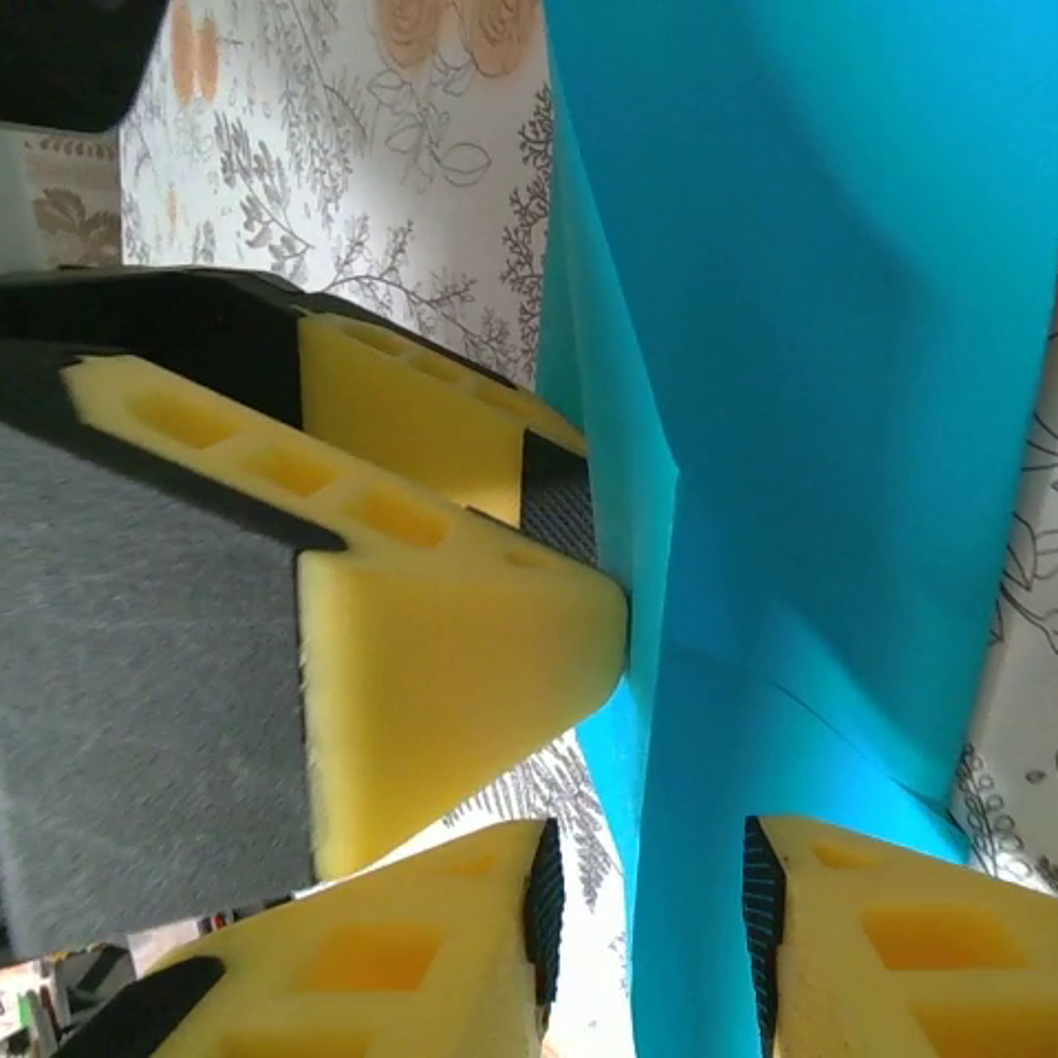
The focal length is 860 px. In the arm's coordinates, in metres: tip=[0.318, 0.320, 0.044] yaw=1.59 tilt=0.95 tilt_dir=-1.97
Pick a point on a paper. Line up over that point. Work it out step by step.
Paper: pixel (858, 331)
Going straight down, the gripper lands at: (821, 789)
Error right in the image ≈ 0.007 m
Error up in the image ≈ 0.057 m
Image right, in the arm's axes = (cos(yaw), sin(yaw)) = (cos(1.59), sin(1.59)) = (-0.019, 1.000)
Image up, in the arm's axes = (-sin(yaw), cos(yaw)) = (-1.000, -0.019)
Move = error right · image right + error up · image up = 0.007 · (-0.019, 1.000) + 0.057 · (-1.000, -0.019) = (-0.057, 0.006) m
New position = tip + move = (0.318, 0.320) + (-0.057, 0.006) = (0.261, 0.326) m
Distance to move = √((-0.057)² + 0.006²) = 0.057 m
Lined up already (within 0.02 m)? 0.057 ≥ 0.02, so no
